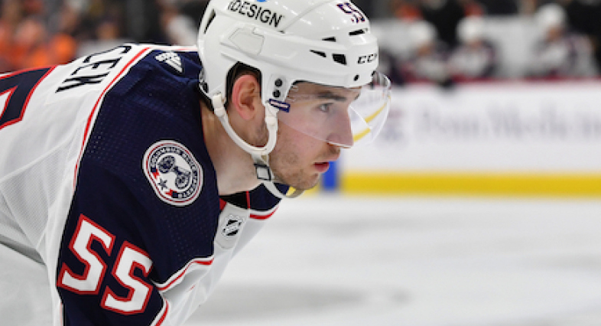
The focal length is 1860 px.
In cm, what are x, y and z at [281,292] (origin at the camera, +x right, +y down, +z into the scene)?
(-10, 71, 1013)

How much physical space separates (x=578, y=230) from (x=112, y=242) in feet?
36.7

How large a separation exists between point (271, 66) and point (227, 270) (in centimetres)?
747

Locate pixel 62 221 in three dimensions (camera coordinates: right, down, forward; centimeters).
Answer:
(-46, 11, 355)

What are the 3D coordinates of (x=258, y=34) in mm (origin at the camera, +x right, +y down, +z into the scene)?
(-92, -277, 4008)

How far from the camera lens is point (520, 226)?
14.8 metres

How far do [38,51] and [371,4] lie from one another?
4.11 m

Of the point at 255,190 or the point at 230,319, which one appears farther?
the point at 230,319

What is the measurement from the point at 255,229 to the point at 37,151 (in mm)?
1274

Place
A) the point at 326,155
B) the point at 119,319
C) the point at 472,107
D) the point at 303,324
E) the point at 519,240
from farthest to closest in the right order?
the point at 472,107 → the point at 519,240 → the point at 303,324 → the point at 326,155 → the point at 119,319

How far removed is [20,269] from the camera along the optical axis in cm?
404

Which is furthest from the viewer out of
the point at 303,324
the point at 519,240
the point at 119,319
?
the point at 519,240

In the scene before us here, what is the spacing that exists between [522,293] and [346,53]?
20.3 ft

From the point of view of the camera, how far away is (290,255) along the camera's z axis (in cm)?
1244

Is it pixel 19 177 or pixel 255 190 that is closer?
pixel 19 177

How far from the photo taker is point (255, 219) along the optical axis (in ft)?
15.9

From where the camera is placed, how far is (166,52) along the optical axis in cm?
435

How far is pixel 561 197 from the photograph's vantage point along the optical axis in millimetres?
18457

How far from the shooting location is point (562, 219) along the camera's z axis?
51.2 ft

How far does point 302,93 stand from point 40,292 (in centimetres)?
72

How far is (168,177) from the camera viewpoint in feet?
11.8

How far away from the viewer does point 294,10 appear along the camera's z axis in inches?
158

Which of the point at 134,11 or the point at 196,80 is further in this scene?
the point at 134,11
